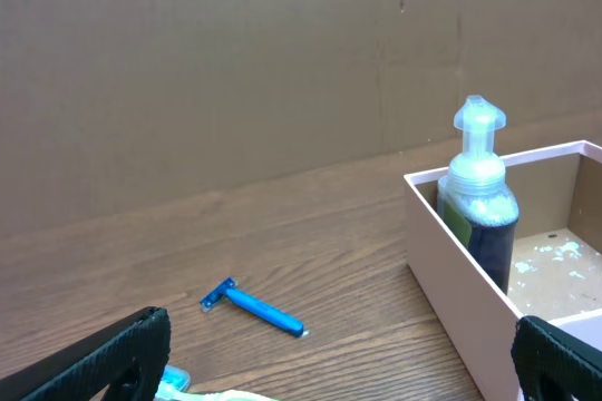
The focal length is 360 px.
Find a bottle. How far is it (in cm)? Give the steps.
Position in the image: (478, 207)
Edges: (438, 201), (510, 191)
Size in pixels = √((510 − 438)² + (201 − 191)²) = 73 px
Real size ≈ 5.7 cm
Distance from the camera = focal length × real size ÷ size in pixels = 360 × 5.7 ÷ 73 = 28.1 cm
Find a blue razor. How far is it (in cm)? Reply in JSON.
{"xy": [251, 304], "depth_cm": 33.6}
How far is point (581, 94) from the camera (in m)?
0.701
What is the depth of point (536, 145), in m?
0.594
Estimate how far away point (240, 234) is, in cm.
47.4
